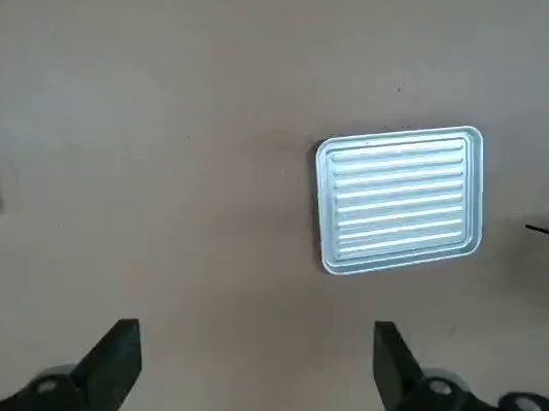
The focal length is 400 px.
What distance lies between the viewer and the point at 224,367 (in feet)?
1.940

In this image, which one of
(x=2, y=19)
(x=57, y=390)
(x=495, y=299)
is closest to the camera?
(x=57, y=390)

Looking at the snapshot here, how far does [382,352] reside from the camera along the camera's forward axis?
0.407 feet

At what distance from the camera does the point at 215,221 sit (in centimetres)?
54.6

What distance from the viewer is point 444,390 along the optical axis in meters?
0.093

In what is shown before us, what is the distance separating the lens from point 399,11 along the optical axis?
1.746 ft

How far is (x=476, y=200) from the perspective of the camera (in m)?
0.602

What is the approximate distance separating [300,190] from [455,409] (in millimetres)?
475

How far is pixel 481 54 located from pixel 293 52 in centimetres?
27.9

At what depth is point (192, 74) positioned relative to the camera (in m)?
0.504

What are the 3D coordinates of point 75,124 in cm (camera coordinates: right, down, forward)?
(-24.5, -10.0, 49.1)

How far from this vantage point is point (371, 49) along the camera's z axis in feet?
1.760

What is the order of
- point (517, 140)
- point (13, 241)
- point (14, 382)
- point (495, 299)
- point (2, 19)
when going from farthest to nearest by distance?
point (495, 299), point (517, 140), point (14, 382), point (13, 241), point (2, 19)

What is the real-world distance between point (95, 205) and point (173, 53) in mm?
218

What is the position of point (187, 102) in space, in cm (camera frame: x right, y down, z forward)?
(-11.0, -13.2, 50.9)

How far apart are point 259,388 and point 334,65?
1.587 ft

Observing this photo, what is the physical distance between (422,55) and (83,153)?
472 millimetres

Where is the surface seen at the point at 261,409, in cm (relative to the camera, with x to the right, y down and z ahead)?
(-2.0, 31.3, 61.6)

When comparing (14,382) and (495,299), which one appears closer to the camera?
(14,382)

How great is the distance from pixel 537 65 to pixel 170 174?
55.9 centimetres

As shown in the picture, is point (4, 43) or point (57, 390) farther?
point (4, 43)

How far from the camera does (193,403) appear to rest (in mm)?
594

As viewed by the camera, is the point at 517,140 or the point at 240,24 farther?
the point at 517,140
